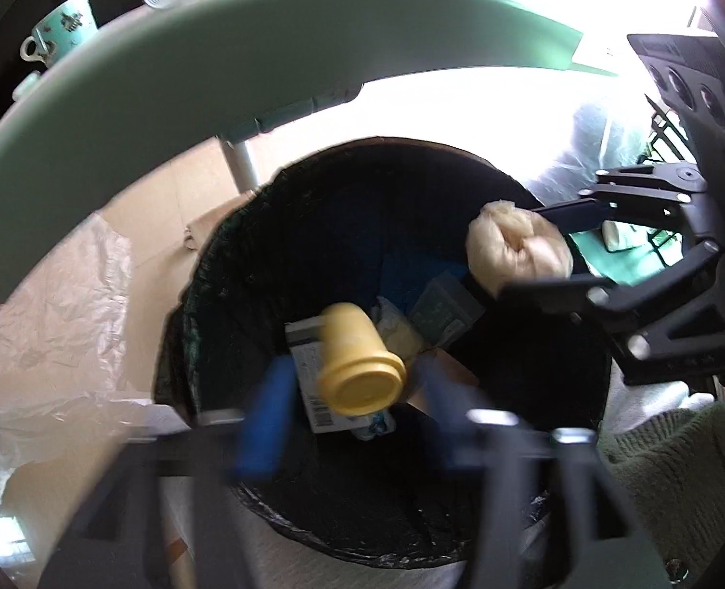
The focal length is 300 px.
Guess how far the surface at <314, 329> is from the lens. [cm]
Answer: 22.6cm
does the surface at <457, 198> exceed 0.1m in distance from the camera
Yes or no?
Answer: Yes
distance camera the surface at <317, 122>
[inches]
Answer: 43.4in
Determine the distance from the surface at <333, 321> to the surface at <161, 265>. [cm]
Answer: 93.6cm
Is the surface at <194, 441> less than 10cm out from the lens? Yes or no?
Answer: Yes
